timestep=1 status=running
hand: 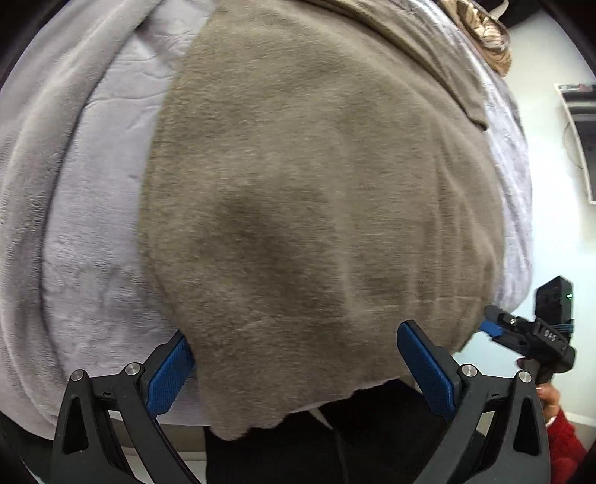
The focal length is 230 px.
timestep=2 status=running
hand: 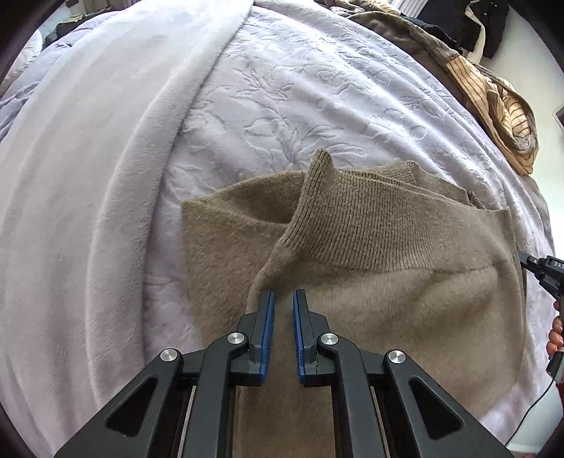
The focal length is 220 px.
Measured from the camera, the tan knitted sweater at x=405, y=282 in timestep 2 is 0.144 metres away.
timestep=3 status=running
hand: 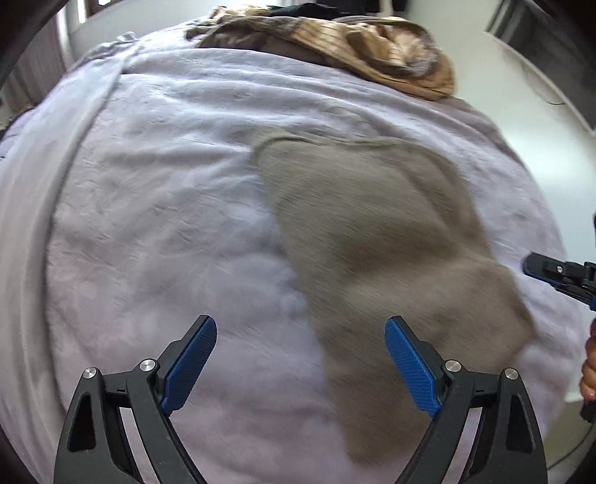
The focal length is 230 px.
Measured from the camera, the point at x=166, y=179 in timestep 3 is 0.216 metres away.
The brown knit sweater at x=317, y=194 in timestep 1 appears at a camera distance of 0.121 metres.
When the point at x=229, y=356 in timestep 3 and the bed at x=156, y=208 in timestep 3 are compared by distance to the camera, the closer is the point at x=229, y=356 in timestep 3.
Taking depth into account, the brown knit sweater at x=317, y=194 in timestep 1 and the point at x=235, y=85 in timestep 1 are 0.086 metres apart.
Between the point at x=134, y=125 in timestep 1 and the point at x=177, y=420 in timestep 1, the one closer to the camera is the point at x=134, y=125 in timestep 1.
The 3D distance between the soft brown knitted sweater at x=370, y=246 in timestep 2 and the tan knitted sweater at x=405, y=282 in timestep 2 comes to 0.039 metres.
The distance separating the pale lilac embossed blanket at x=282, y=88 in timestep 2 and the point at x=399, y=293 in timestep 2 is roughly 0.209 metres.
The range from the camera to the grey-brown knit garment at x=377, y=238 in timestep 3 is 0.190 metres.
